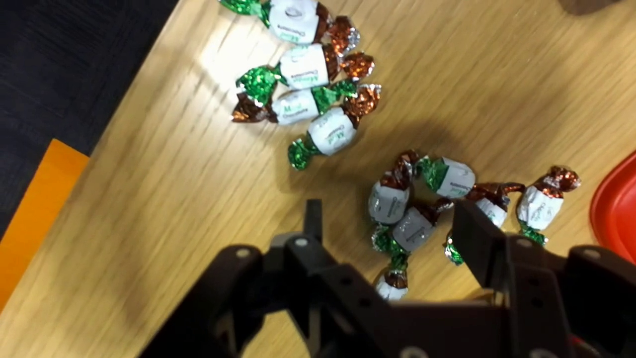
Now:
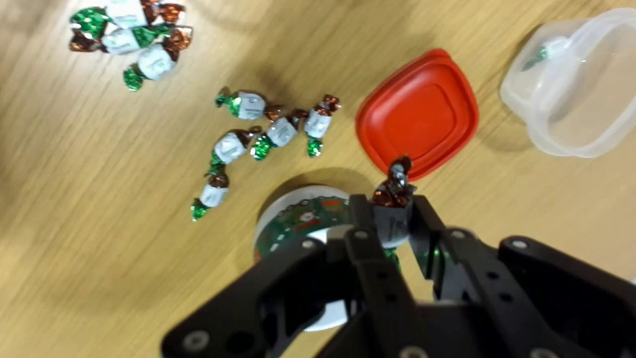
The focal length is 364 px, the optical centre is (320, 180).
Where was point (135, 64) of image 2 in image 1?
[306, 136]
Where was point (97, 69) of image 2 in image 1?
[258, 144]
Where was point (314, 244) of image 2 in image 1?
on the gripper
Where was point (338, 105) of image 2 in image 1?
[576, 183]
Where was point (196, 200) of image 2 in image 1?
hidden
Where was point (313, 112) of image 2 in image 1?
[535, 192]
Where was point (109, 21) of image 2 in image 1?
[281, 81]
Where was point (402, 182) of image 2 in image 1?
moved
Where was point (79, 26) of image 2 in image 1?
[245, 90]
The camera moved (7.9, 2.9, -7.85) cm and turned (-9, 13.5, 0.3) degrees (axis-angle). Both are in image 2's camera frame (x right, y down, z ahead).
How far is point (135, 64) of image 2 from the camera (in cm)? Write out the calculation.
In image 1: (306, 136)
Lens distortion: small
Without the rotation = (306, 136) rotated by (9, -13.5, -0.3) degrees = (215, 73)
Disparity in x = 215 - 135 = 80 px
Pixels from centre = 215 - 320 = -105 px
Depth = (focal length * move right - pixels from centre * move ahead) / disparity = (364 * 7.9 - (-105) * (-7.85)) / 80 = (2875.6 - 824.25) / 80 = 2051.35 / 80 = 25.6 cm
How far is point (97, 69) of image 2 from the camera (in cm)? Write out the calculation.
In image 1: (258, 144)
Lens distortion: small
Without the rotation = (258, 144) rotated by (9, -13.5, -0.3) degrees = (160, 80)
Disparity in x = 160 - 97 = 63 px
Pixels from centre = 160 - 320 = -160 px
Depth = (focal length * move right - pixels from centre * move ahead) / disparity = (364 * 7.9 - (-160) * (-7.85)) / 63 = (2875.6 - 1256) / 63 = 1619.6 / 63 = 25.7 cm
